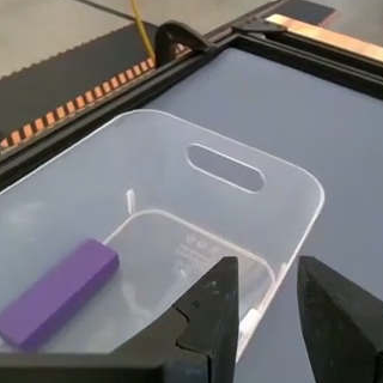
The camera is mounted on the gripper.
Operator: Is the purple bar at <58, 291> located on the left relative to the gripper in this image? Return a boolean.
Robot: True
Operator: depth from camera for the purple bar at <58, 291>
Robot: Approx. 8.6 in
